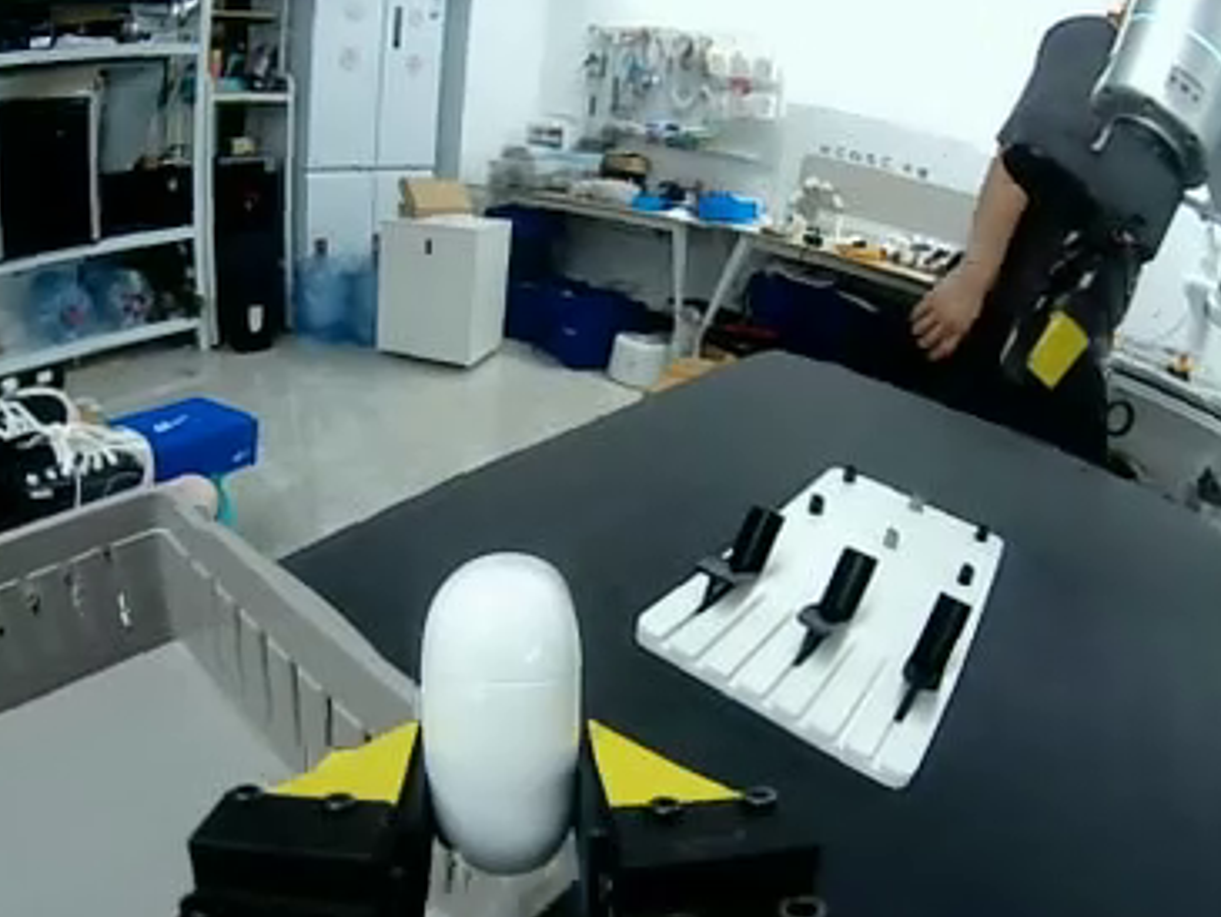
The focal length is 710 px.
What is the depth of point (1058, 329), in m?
0.293
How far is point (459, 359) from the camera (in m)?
2.947
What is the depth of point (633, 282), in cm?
357.7
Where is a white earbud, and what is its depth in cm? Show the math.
Pixel: (500, 640)
Opposite edges: (423, 712), (580, 712)
Apparent size = 580 − 423 = 157 px
Physical size ≈ 2.4 cm
Distance = focal length × physical size / apparent size = 710 × 2.4 / 157 = 10.9 cm
